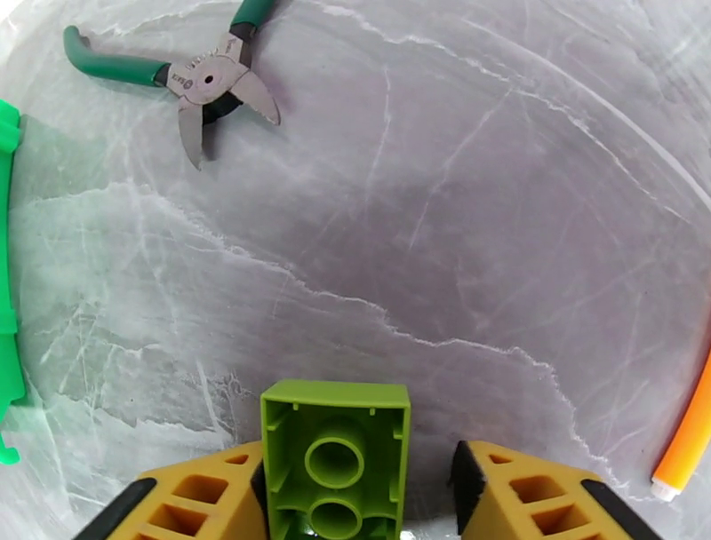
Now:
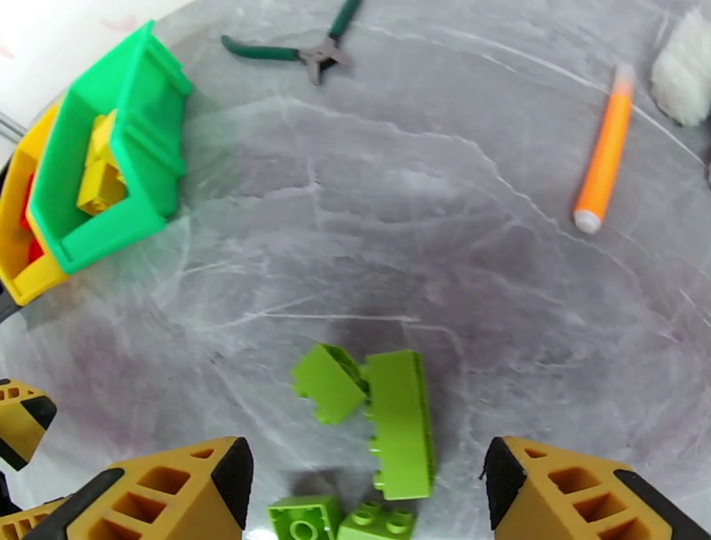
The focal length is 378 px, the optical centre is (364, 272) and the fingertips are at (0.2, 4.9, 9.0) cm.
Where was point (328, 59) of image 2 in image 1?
[226, 95]
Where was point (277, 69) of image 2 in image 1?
[132, 104]
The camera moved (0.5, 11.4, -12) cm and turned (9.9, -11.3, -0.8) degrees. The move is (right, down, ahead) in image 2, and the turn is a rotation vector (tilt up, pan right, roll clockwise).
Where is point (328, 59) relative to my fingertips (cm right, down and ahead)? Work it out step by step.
Match in image 1: (226, 95)
Lens distortion: too large to triangulate
Estimated depth ≈ 22.9 cm
Right of the camera ≈ -2.5 cm
Down from the camera ≈ -14.9 cm
From the fingertips = (right, down, depth) - fingertips = (-2.5, -14.9, 22.9) - (0.2, 4.9, 9.0) = (-2.7, -19.8, 13.9) cm
Would closing now pinch that exact spot? no
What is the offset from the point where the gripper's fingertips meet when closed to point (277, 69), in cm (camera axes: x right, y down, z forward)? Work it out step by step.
Match in image 1: (132, 104)
Lens distortion: too large to triangulate
Estimated depth ≈ 25.0 cm
Right of the camera ≈ -6.7 cm
Down from the camera ≈ -15.5 cm
From the fingertips = (right, down, depth) - fingertips = (-6.7, -15.5, 25.0) - (0.2, 4.9, 9.0) = (-6.9, -20.4, 16.0) cm
Would closing now pinch that exact spot? no
